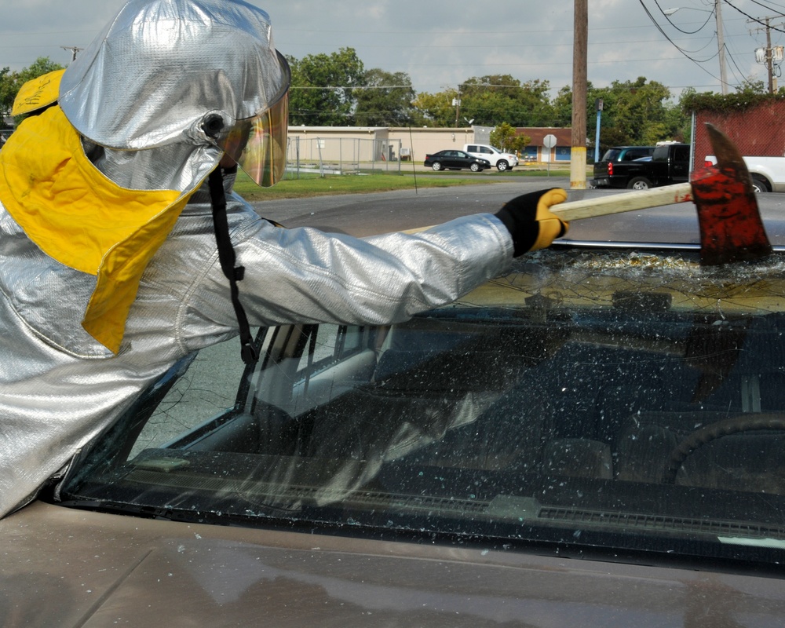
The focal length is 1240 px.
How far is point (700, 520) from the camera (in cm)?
218.0
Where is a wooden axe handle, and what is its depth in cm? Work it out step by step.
Location: (615, 202)
Opposite edges: (406, 232), (691, 192)
Apparent span = √((691 − 406)² + (232 − 192)²) = 288 px
Actual span ≈ 61.8 cm
Distance from the camera = focal length × actual span / apparent span = 1240 × 61.8 / 288 = 266.1 cm
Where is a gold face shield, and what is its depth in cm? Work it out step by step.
Location: (261, 137)
Opposite edges: (249, 175), (288, 63)
Apparent span = √((288 − 249)² + (175 − 63)²) = 119 px
Actual span ≈ 24.0 cm
Distance from the camera = focal length × actual span / apparent span = 1240 × 24.0 / 119 = 250.1 cm
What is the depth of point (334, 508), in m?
2.314
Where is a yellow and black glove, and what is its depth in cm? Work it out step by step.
Location: (533, 220)
Opposite edges: (512, 239), (564, 191)
Apparent span = √((564 − 512)² + (239 − 191)²) = 71 px
Actual span ≈ 14.5 cm
Distance from the camera = focal length × actual span / apparent span = 1240 × 14.5 / 71 = 253.2 cm
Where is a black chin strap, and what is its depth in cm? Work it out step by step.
Location: (230, 263)
Opposite edges: (213, 170), (250, 363)
Apparent span = √((250 − 213)² + (363 − 170)²) = 197 px
Actual span ≈ 37.5 cm
Distance from the camera = focal length × actual span / apparent span = 1240 × 37.5 / 197 = 236.0 cm
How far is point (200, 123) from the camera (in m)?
2.301
